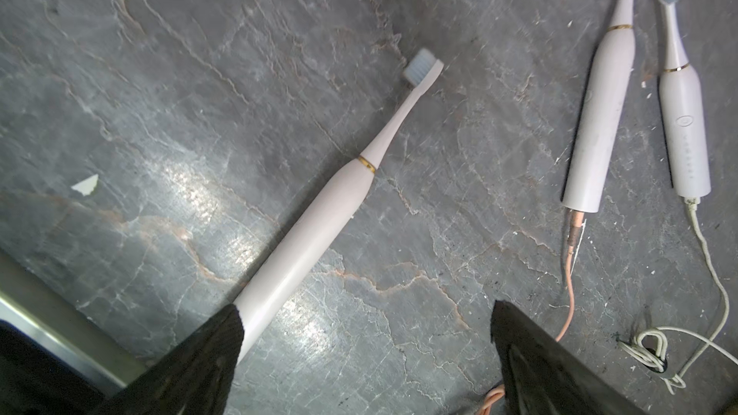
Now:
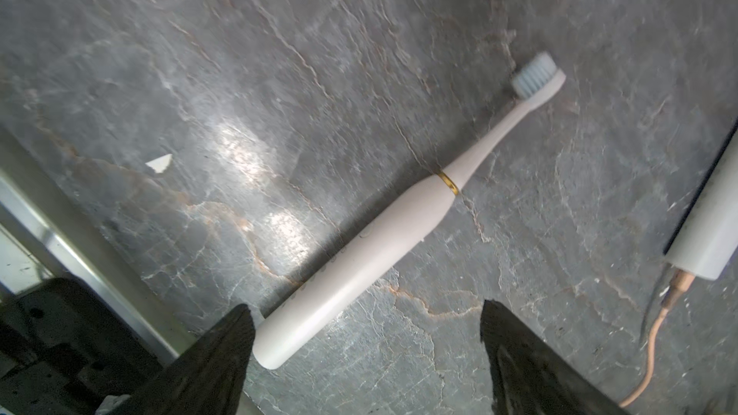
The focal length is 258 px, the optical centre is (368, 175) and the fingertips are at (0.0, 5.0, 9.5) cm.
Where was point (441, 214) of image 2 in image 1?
[363, 192]
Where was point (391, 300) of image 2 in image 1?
[340, 284]
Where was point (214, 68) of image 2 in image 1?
[134, 89]
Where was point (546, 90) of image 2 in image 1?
[429, 77]
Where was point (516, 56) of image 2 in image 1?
[405, 54]
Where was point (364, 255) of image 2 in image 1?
[301, 239]
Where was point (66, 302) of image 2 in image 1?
out of view
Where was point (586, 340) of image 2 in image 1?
[520, 289]
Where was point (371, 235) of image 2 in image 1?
[305, 220]
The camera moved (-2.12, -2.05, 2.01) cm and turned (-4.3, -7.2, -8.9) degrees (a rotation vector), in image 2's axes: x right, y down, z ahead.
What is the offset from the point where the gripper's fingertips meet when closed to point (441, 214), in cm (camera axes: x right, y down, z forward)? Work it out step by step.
Match in image 1: (363, 192)
Lens distortion: small
Without the rotation = (363, 192) rotated by (4.3, 7.2, 8.9) degrees = (394, 174)
Parallax in x = 394 − 441 = -47 px
Pixels from centre = 394 − 368 = 26 px
Depth = (focal length × move right − pixels from centre × move ahead) ÷ parallax = (258 × (-2.12) − 26 × 2.01) ÷ (-47) = (-546.96 − 52.26) ÷ (-47) = -599.22 ÷ (-47) = 12.7 cm
Right of the camera = (x − centre x) × depth ÷ focal length = (441 − 368) × 12.7 ÷ 258 = 3.6 cm
Down from the camera = (y − centre y) × depth ÷ focal length = (214 − 175) × 12.7 ÷ 258 = 1.9 cm
From the fingertips = (right, down, depth) − fingertips = (3.6, 1.9, 12.7) − (0.0, 5.0, 9.5) = (3.6, -3.1, 3.2) cm
Between the fingers? no
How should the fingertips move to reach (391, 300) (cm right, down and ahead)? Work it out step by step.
Match in image 1: (340, 284)
Lens distortion: small
Without the rotation = (340, 284) rotated by (4.3, 7.2, 8.9) degrees = (358, 258)
Parallax in y = 258 − 300 = -42 px
Pixels from centre = 258 − 175 = 83 px
Depth = (focal length × move down − pixels from centre × move ahead) ÷ parallax = (258 × (-2.05) − 83 × 2.01) ÷ (-42) = (-528.9 − 166.83) ÷ (-42) = -695.73 ÷ (-42) = 16.6 cm
Right of the camera ≈ 1.5 cm
Down from the camera ≈ 7.5 cm
From the fingertips = (right, down, depth) − fingertips = (1.5, 7.5, 16.6) − (0.0, 5.0, 9.5) = (1.5, 2.5, 7.1) cm
Between the fingers? no
